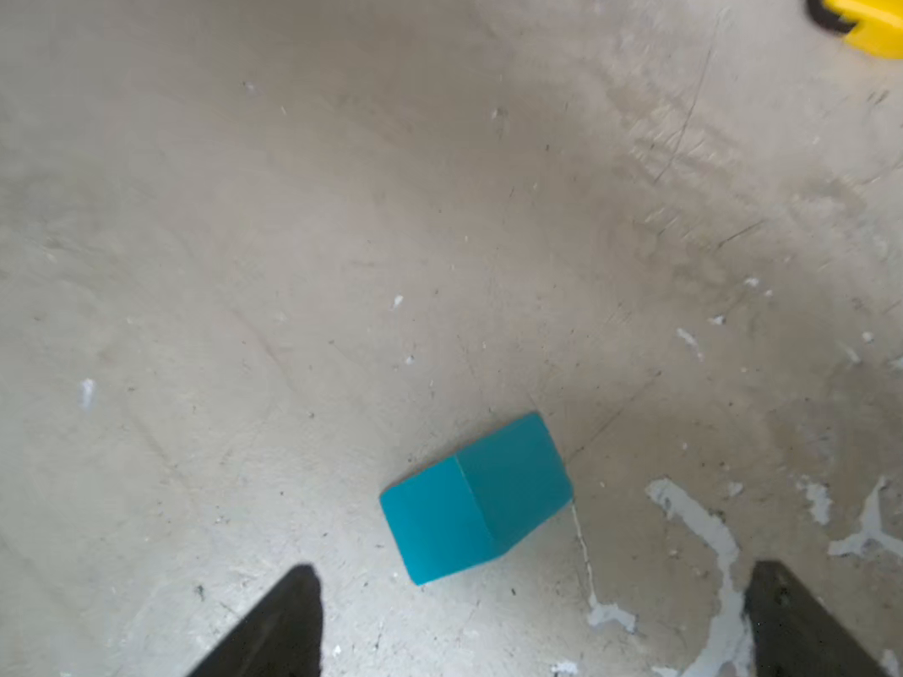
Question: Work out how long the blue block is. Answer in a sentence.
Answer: It measures roughly 5.7 cm.

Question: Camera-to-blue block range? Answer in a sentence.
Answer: It's 16.2 cm away.

